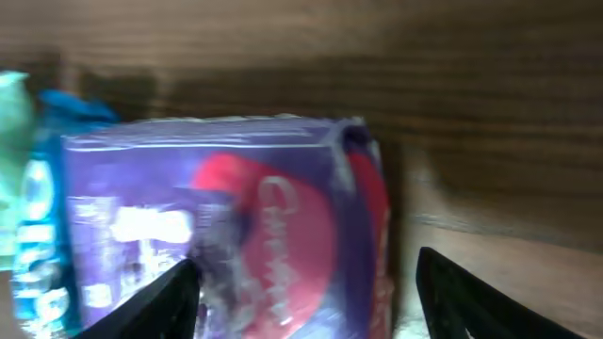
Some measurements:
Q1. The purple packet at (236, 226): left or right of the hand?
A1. Left

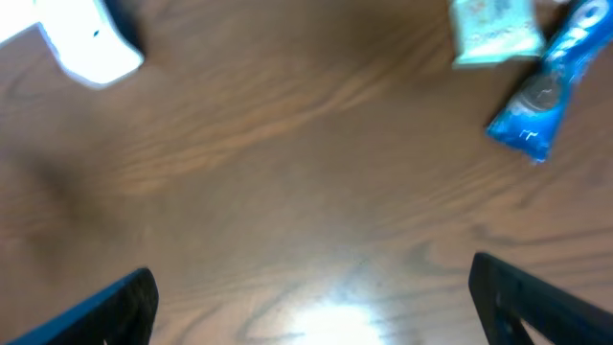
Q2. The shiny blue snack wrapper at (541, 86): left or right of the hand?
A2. Right

